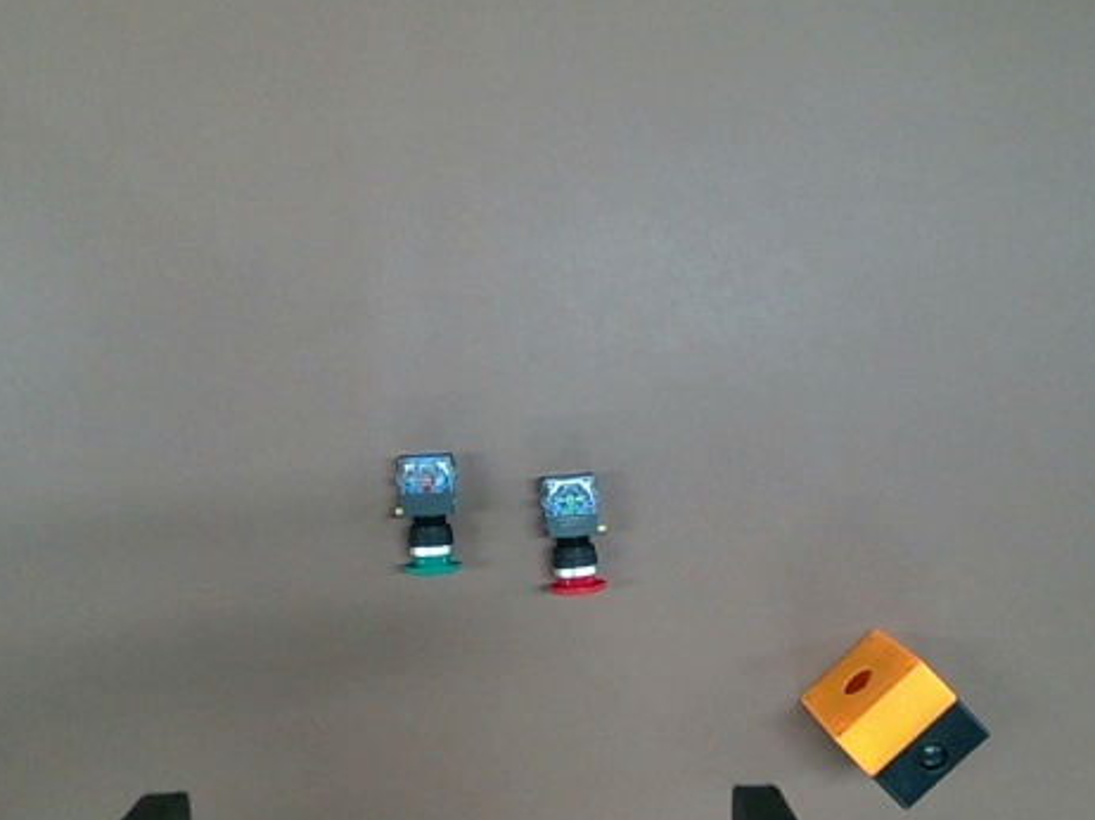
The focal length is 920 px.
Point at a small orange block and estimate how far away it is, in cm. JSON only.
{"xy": [880, 697], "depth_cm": 54.9}
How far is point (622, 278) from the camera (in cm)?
59.4
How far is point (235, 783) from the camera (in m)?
0.634
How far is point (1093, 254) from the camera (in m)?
0.590
